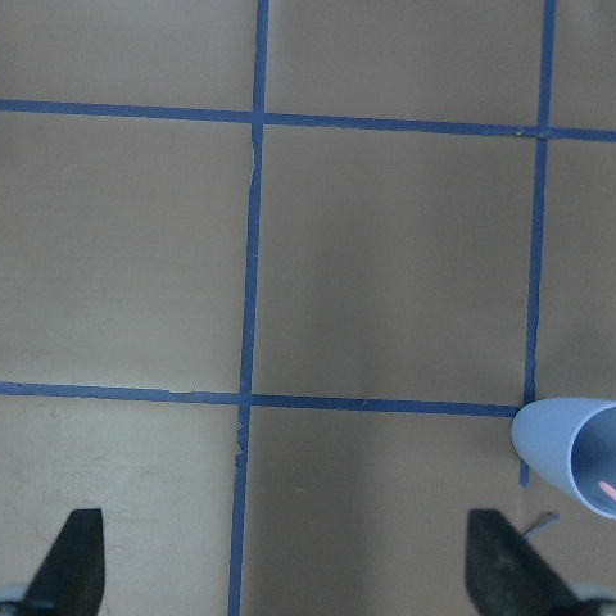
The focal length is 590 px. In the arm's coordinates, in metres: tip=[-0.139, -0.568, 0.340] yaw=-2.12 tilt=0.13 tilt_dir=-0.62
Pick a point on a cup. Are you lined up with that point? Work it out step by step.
Cup: at (548, 433)
Spot straight below the gripper: (246, 386)
Error right in the image: about 0.222 m
Error up in the image: about -0.031 m
Image right, in the arm's axes = (cos(yaw), sin(yaw)) = (cos(-2.12), sin(-2.12)) = (-0.522, -0.853)
Image up, in the arm's axes = (-sin(yaw), cos(yaw)) = (0.853, -0.522)
Move = error right * image right + error up * image up = 0.222 * (-0.522, -0.853) + (-0.031) * (0.853, -0.522) = (-0.142, -0.173) m
Target = tip + move = (-0.139, -0.568) + (-0.142, -0.173) = (-0.281, -0.741) m
Length of the move = sqrt((-0.142)^2 + (-0.173)^2) = 0.224 m
Lined up (within 0.02 m)? 0.224 >= 0.02, so no
